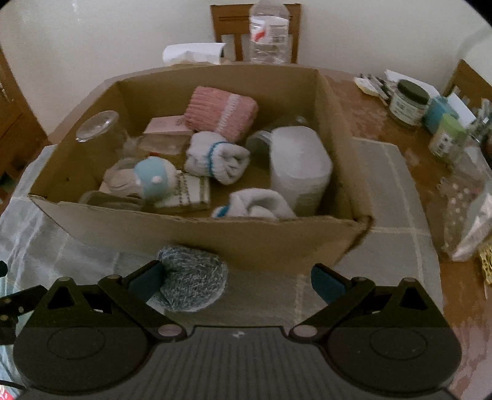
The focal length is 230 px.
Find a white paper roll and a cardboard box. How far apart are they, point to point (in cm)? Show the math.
White paper roll: pixel (300, 167), depth: about 17.4 cm
Cardboard box: pixel (197, 234), depth: about 14.1 cm
Offset in the image plane: about 8.9 cm
Depth offset = 17.4 - 14.1 = 3.3 cm
Total distance = sqrt(offset in the image plane^2 + depth offset^2) = sqrt(8.9^2 + 3.3^2) = 9.5 cm
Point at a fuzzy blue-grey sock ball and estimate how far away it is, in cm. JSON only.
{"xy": [192, 282], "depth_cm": 13.8}
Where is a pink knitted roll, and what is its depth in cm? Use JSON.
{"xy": [223, 112], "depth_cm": 26.4}
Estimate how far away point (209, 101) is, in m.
0.26
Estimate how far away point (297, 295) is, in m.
0.20
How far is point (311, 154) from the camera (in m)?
0.18
